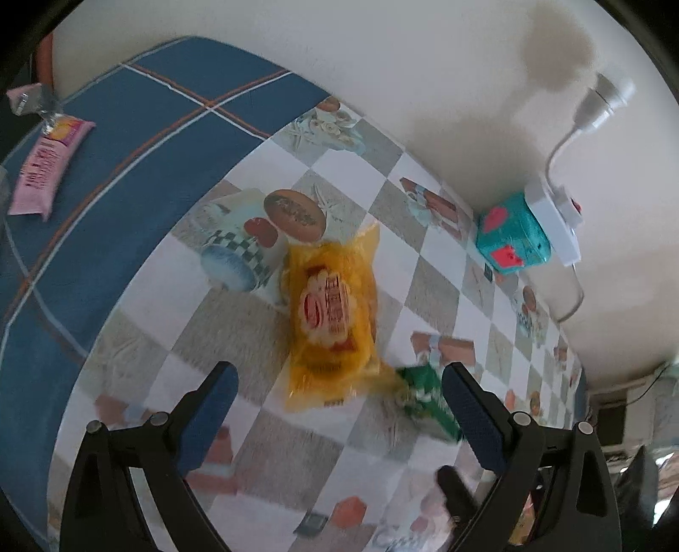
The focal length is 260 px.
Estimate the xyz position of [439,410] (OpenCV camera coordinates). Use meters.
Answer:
(0.070, 0.082, 0.158)

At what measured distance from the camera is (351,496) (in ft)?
0.50

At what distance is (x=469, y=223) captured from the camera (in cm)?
31.5

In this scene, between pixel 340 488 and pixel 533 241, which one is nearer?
pixel 340 488

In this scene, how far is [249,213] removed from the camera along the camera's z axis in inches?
7.05

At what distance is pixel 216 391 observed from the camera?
0.286 ft

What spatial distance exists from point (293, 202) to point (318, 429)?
17.0 cm

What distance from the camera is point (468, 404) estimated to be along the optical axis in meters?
0.08

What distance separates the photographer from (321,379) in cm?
13.9

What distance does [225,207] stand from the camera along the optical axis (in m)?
0.17

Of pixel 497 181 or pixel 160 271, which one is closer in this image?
pixel 160 271

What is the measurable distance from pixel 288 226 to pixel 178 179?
9.7cm

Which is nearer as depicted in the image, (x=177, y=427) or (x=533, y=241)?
(x=177, y=427)

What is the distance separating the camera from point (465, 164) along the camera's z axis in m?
0.28

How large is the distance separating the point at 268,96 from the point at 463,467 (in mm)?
454

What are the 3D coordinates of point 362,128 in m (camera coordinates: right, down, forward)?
(0.028, -0.193, 0.265)

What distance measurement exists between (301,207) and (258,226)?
0.04 meters
